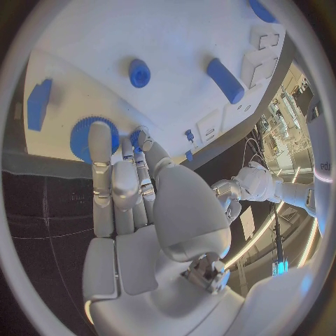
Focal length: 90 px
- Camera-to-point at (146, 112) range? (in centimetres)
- 9.4cm
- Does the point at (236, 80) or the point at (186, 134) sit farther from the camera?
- the point at (186, 134)
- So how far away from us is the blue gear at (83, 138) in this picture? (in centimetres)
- 7.5cm
